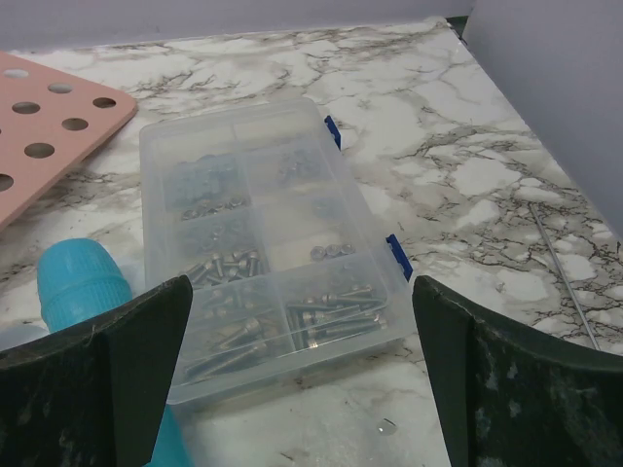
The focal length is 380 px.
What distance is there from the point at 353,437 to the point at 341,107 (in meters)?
0.29

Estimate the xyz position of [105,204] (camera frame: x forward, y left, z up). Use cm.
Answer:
(29.1, 16.0, 2.4)

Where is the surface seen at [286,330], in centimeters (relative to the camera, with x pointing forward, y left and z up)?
(21.2, 1.6, -5.2)

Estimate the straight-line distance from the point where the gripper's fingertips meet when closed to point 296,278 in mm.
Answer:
91

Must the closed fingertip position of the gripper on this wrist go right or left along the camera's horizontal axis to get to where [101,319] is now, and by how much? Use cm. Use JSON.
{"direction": "left", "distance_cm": 5.1}

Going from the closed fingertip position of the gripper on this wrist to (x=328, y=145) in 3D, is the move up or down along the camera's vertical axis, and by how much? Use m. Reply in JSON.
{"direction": "up", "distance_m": 0.084}

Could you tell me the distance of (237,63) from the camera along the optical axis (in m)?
0.42

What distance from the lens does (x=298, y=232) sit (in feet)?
0.87

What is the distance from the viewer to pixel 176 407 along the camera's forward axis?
0.668ft

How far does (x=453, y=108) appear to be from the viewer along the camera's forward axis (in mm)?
370

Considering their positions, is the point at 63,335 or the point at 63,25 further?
the point at 63,25

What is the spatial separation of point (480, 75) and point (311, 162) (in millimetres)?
249

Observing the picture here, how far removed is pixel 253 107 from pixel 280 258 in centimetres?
12.3

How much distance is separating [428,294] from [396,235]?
14.9 centimetres

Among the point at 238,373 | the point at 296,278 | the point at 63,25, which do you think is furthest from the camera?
the point at 63,25

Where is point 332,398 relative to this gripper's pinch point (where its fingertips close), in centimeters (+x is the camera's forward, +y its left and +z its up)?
(5.8, -1.6, -6.9)

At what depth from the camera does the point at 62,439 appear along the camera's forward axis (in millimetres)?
75

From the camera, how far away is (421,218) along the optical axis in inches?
11.21

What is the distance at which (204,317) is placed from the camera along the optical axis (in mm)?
217

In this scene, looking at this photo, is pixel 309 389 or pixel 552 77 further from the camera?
pixel 552 77

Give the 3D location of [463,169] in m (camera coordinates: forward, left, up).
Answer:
(0.317, -0.124, 0.056)

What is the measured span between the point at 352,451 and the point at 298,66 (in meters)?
0.37

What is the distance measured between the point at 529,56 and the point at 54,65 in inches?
19.97

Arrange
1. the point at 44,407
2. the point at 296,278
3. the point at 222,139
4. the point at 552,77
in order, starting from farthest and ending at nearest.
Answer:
the point at 552,77, the point at 222,139, the point at 296,278, the point at 44,407

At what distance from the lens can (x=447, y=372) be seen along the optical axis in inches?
4.38

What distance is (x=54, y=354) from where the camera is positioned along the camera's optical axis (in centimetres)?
7.6
